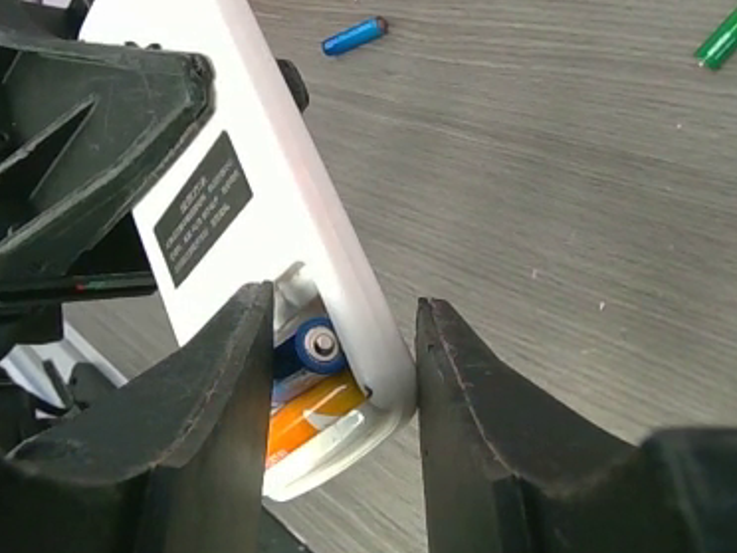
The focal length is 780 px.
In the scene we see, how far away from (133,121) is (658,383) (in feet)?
0.724

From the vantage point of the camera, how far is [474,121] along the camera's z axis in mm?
374

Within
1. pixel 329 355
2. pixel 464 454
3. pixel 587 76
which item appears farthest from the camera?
pixel 587 76

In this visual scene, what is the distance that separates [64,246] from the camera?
7.41 inches

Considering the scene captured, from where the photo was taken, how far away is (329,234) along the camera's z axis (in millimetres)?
144

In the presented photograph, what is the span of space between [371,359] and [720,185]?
209 mm

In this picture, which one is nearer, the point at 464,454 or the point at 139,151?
the point at 464,454

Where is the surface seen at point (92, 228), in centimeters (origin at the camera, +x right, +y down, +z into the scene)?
(-6.6, -1.2, 18.5)

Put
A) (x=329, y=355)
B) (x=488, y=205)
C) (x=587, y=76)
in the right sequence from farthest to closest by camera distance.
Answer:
1. (x=488, y=205)
2. (x=587, y=76)
3. (x=329, y=355)

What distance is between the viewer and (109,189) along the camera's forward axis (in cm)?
17.2

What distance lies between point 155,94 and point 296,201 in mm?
42

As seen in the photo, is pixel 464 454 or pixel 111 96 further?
pixel 111 96

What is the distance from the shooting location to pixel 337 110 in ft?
1.444

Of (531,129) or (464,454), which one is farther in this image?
(531,129)

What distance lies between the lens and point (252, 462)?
7.3cm

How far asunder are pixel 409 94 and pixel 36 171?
24.7 centimetres

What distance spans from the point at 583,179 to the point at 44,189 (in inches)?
8.70

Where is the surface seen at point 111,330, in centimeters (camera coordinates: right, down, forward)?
(-18.7, 3.8, 56.9)

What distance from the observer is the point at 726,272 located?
28.6cm

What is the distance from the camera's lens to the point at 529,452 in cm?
7.8

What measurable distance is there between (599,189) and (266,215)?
0.211m

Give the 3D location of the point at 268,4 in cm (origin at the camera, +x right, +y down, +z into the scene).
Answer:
(-6.6, -18.0, 50.0)

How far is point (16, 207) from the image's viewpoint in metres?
0.198
